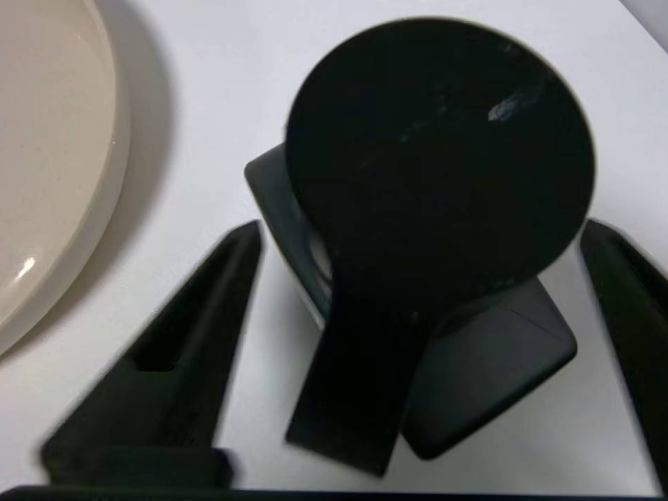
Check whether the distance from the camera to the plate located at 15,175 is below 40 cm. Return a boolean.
true
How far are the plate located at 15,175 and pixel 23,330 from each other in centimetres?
7.2
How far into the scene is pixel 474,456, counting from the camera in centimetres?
17.1
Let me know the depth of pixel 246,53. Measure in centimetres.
22.9
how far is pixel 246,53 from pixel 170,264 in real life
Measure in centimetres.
11.0
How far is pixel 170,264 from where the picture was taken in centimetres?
19.7
